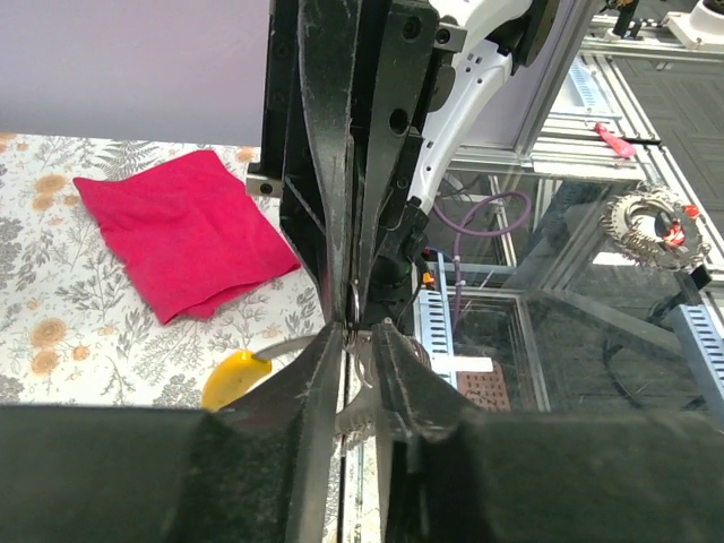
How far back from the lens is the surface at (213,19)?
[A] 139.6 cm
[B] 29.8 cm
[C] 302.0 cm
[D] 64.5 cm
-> [D]
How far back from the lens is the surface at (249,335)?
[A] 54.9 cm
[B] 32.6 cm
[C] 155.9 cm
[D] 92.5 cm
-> [A]
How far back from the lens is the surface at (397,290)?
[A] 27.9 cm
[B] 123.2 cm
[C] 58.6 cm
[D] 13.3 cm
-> [C]
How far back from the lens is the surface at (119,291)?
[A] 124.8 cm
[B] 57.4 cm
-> [B]
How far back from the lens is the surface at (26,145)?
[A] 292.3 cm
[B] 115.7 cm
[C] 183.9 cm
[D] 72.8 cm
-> [D]
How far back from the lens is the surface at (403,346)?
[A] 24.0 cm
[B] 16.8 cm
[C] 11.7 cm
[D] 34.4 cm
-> [C]
